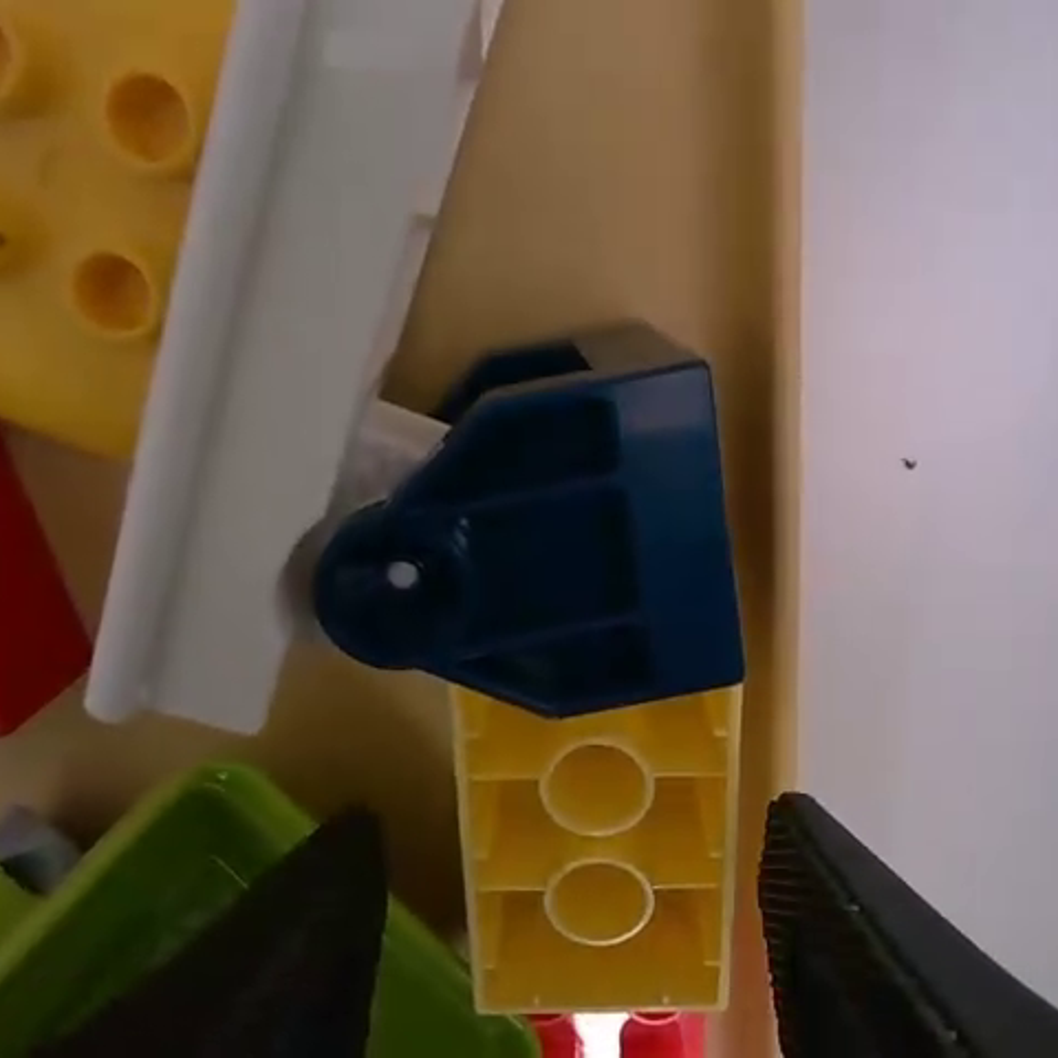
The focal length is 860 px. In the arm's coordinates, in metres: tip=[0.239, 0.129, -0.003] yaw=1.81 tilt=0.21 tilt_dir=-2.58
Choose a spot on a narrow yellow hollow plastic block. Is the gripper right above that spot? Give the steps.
Narrow yellow hollow plastic block: at (600, 849)
Spot straight below the gripper: (579, 823)
Error right in the picture ≈ 0.002 m
Error up in the picture ≈ -0.005 m
Picture right, in the arm's axes = (cos(yaw), sin(yaw)) = (cos(1.81), sin(1.81)) = (-0.237, 0.972)
Picture up, in the arm's axes = (-sin(yaw), cos(yaw)) = (-0.972, -0.237)
Move = error right × picture right + error up × picture up = 0.002 × (-0.237, 0.972) + (-0.005) × (-0.972, -0.237) = (0.004, 0.003) m
New position = tip + move = (0.239, 0.129) + (0.004, 0.003) = (0.243, 0.132) m
Distance to move = √(0.004² + 0.003²) = 0.005 m
Lined up (within 0.02 m)? 0.005 < 0.02, so yes
